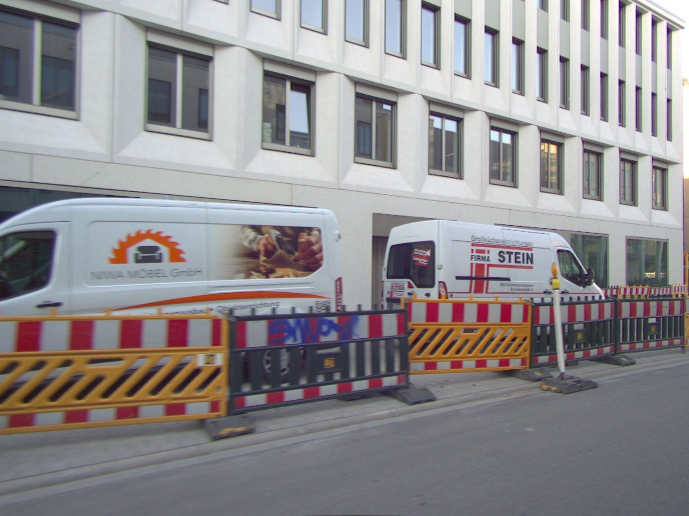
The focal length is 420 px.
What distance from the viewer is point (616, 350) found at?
7699 mm

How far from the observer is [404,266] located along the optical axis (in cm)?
542

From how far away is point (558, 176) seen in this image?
16.0 metres

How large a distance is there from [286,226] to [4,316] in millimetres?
3298

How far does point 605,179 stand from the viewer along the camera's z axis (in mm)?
17186

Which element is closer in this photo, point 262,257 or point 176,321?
point 176,321

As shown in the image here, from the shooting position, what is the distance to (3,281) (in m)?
3.77

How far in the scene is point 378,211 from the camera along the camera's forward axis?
11.9 meters

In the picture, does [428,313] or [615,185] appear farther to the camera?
[615,185]

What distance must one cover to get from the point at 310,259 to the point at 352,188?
551cm

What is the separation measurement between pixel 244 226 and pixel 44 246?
2.22m

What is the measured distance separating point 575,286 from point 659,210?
14089 mm

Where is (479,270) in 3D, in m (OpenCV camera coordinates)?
(2.51, 0.22, 7.83)

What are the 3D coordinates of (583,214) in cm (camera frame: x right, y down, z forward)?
(927, -162, 1621)

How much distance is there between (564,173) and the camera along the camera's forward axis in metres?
16.0

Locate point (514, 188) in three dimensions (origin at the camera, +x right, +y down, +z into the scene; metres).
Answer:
(5.95, -2.35, 14.67)

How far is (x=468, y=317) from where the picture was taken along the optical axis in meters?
5.76

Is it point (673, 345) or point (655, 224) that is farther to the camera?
point (655, 224)

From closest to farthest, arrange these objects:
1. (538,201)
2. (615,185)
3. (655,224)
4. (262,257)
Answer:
1. (262,257)
2. (538,201)
3. (615,185)
4. (655,224)

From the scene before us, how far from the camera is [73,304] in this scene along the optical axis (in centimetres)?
478

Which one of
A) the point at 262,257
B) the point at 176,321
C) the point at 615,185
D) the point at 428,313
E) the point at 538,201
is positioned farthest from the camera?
the point at 615,185

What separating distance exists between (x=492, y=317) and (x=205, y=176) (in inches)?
272

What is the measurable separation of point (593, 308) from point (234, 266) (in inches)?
224
